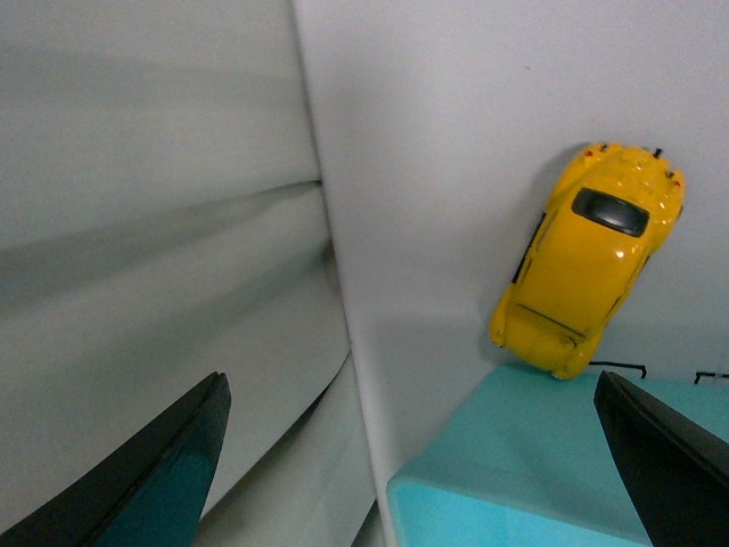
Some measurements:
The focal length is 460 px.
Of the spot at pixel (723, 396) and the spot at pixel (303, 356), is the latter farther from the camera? yep
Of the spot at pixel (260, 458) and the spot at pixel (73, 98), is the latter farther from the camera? nope
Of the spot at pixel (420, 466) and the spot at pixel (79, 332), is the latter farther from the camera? nope
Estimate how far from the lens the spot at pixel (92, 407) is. approx. 13.9 cm
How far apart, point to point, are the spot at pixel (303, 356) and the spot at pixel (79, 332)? approx. 12.8 cm
